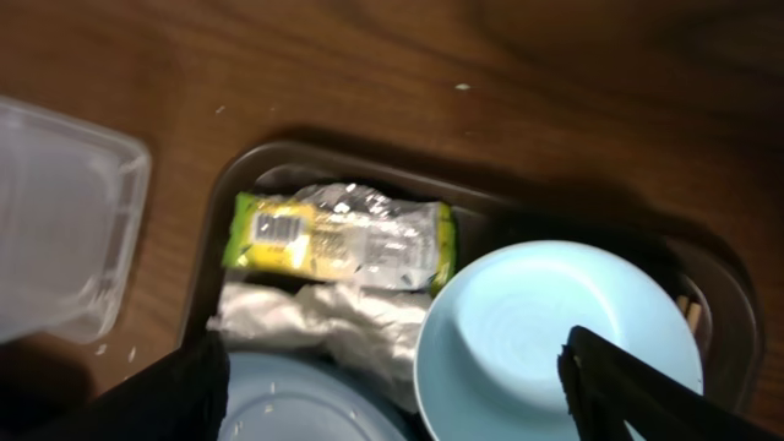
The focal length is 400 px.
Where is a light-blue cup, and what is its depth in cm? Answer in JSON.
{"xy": [551, 337], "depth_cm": 21.7}
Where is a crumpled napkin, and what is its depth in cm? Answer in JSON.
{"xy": [325, 321], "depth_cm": 21.6}
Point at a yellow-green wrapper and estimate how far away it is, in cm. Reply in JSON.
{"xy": [337, 237], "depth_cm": 21.8}
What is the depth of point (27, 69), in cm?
28.3
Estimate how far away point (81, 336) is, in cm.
27.8
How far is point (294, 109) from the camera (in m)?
0.246
